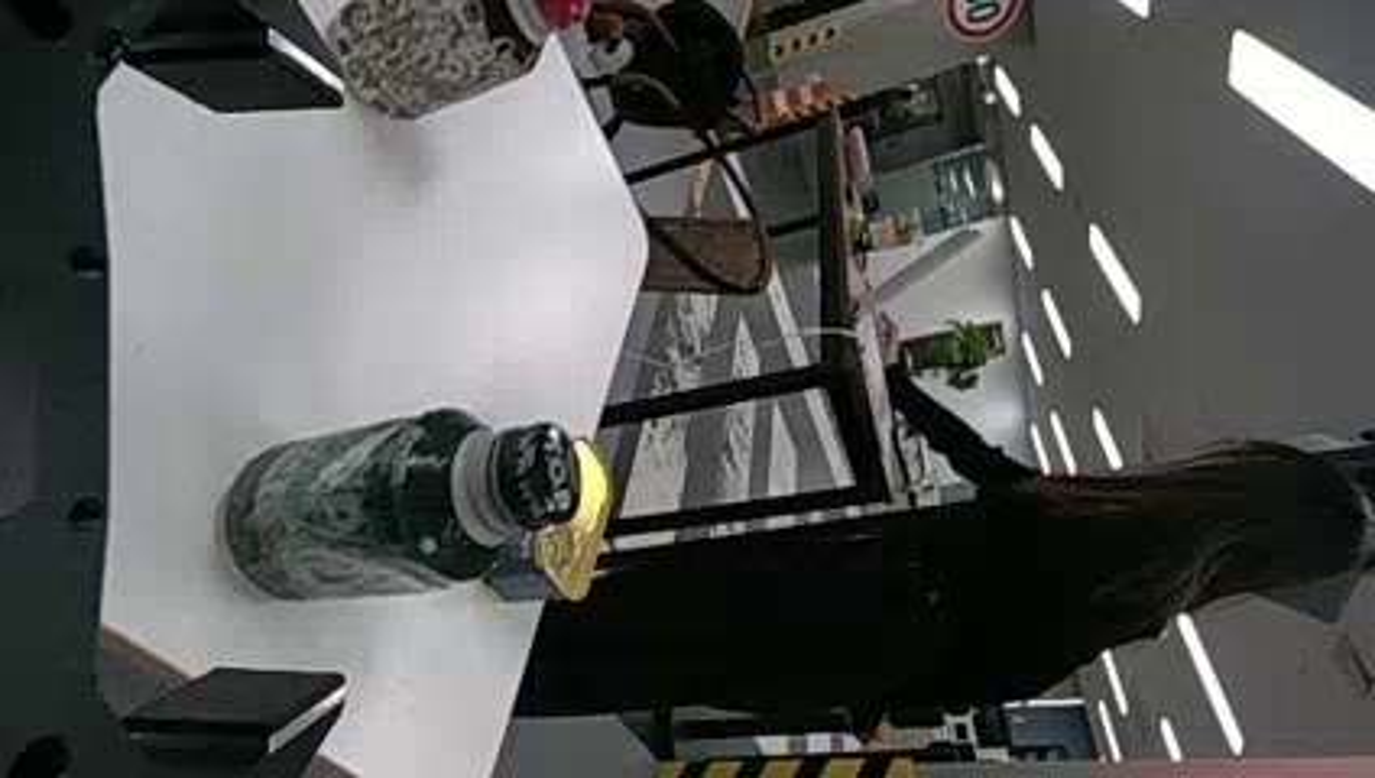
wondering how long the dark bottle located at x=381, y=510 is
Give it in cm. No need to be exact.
14cm.

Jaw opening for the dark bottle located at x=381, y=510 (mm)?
63mm.

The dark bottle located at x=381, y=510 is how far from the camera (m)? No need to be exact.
0.24m.

